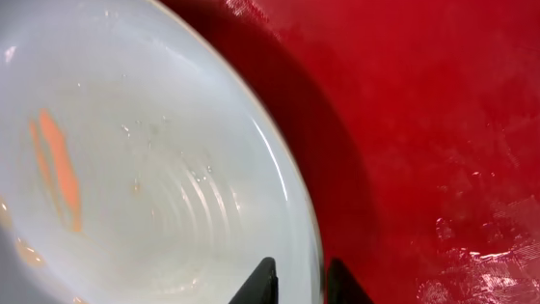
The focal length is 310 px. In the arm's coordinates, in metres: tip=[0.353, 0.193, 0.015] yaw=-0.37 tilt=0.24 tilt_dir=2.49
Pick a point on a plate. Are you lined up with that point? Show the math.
Plate: pixel (141, 186)
Going straight down, the gripper lands at: (311, 243)
Error right in the picture ≈ -0.068 m
Error up in the picture ≈ 0.012 m
Picture right, in the arm's axes = (cos(yaw), sin(yaw)) = (cos(-0.37), sin(-0.37)) = (0.932, -0.362)
Picture up, in the arm's axes = (-sin(yaw), cos(yaw)) = (0.362, 0.932)
Move = error right × picture right + error up × picture up = -0.068 × (0.932, -0.362) + 0.012 × (0.362, 0.932) = (-0.059, 0.036) m
Goal = tip + move = (0.353, 0.193) + (-0.059, 0.036) = (0.294, 0.229) m
Distance to move = √((-0.059)² + 0.036²) = 0.069 m
Lined up (within 0.02 m)? 0.069 ≥ 0.02, so no
